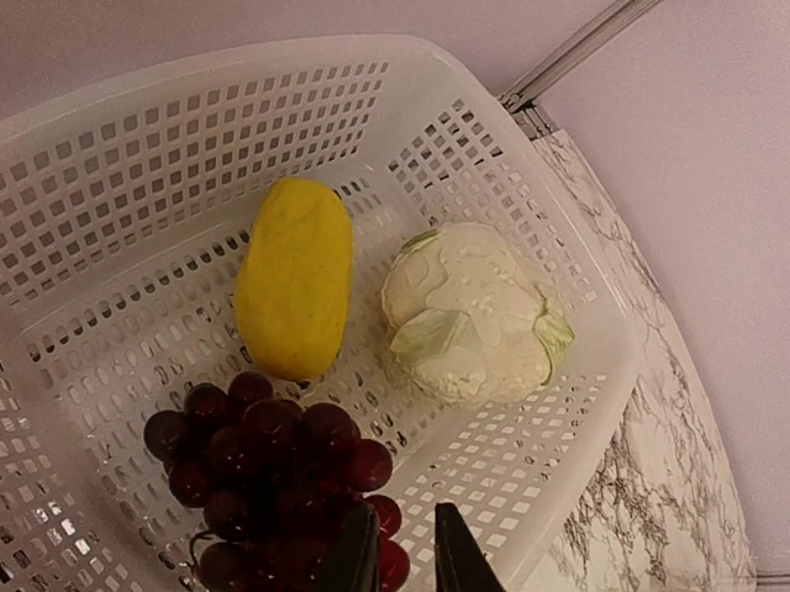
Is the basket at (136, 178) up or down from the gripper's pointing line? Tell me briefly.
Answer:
Go up.
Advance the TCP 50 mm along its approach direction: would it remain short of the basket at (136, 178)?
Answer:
Yes.
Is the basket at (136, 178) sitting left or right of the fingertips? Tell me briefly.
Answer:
The basket at (136, 178) lies to the gripper's left.
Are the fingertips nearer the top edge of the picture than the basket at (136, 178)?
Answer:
No.
